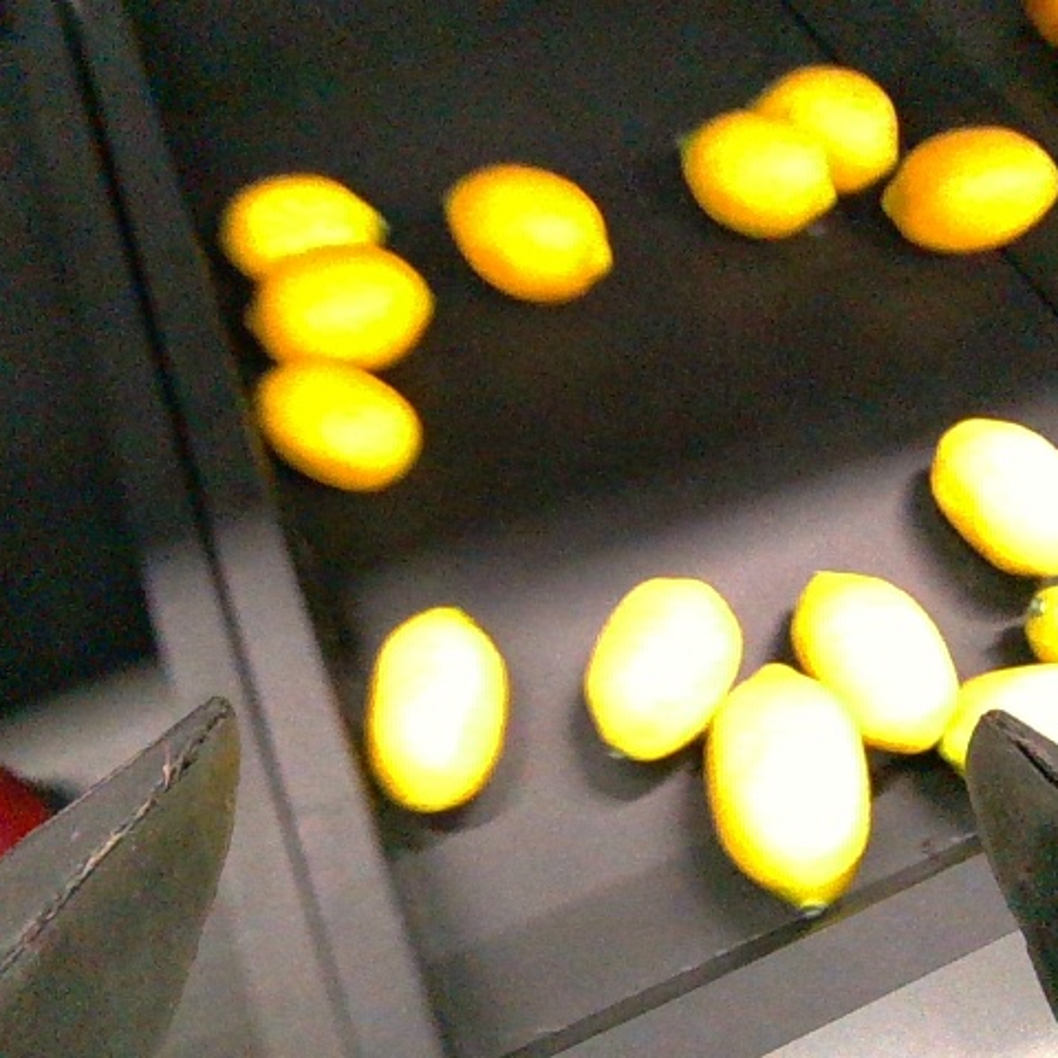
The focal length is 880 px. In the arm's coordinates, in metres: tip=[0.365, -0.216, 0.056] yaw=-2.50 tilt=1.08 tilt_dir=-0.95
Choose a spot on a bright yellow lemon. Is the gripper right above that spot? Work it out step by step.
Bright yellow lemon: at (787, 783)
Where the gripper would land: (520, 976)
Gap right in the image ≈ 0.090 m
Gap up in the image ≈ 0.057 m
Image right, in the arm's axes = (cos(yaw), sin(yaw)) = (cos(-2.50), sin(-2.50)) = (-0.801, -0.598)
Image up, in the arm's axes = (-sin(yaw), cos(yaw)) = (0.598, -0.801)
Move = gap right × image right + gap up × image up = 0.090 × (-0.801, -0.598) + 0.057 × (0.598, -0.801) = (-0.038, -0.099) m
Goal = tip + move = (0.365, -0.216) + (-0.038, -0.099) = (0.327, -0.315) m
Length of the move = √((-0.038)² + (-0.099)²) = 0.106 m
Lined up (within 0.02 m)? 0.106 ≥ 0.02, so no
